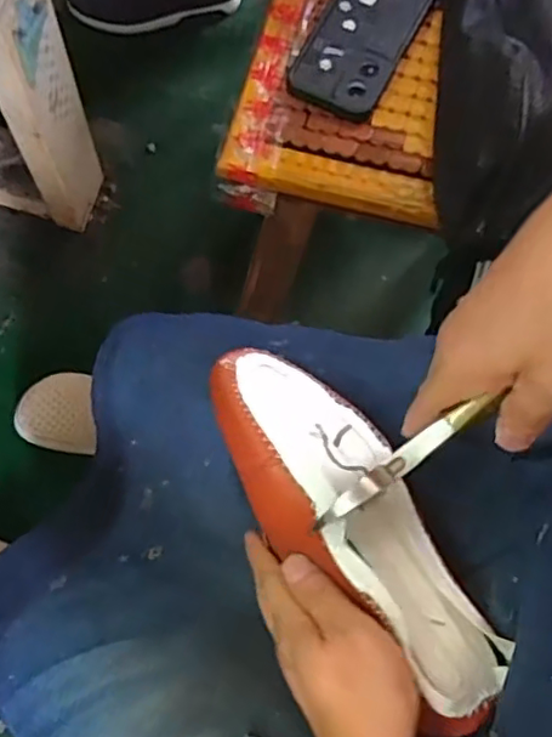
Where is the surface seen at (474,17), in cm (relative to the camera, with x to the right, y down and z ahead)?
(15.1, -27.2, 59.0)

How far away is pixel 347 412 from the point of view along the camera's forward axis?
1.458 feet

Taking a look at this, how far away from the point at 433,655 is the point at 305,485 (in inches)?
4.52

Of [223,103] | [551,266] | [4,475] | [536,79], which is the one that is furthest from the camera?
[223,103]

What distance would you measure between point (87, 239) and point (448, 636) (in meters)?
0.878

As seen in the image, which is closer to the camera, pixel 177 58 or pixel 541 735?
pixel 541 735

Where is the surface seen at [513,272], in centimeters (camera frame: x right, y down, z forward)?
(10.1, -4.0, 31.9)

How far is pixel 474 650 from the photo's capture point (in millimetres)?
387

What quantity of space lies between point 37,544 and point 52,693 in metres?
0.121

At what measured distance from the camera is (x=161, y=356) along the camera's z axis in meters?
0.504

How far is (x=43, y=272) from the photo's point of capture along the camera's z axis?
106.7cm

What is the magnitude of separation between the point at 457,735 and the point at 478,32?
0.506 meters

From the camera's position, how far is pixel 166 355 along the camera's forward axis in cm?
50.4

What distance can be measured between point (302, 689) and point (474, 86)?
0.451 m

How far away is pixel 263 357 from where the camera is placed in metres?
0.455

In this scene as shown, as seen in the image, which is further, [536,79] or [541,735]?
[536,79]

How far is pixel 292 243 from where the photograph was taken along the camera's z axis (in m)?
0.734

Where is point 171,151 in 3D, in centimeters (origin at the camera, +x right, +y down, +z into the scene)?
(-17.7, -34.9, 114.1)

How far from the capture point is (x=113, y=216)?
3.616ft

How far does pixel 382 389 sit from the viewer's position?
1.535ft

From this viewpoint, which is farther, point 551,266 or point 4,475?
point 4,475

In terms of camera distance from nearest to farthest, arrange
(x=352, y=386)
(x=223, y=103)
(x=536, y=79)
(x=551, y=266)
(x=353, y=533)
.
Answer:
1. (x=551, y=266)
2. (x=353, y=533)
3. (x=352, y=386)
4. (x=536, y=79)
5. (x=223, y=103)

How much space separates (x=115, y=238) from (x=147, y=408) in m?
0.666
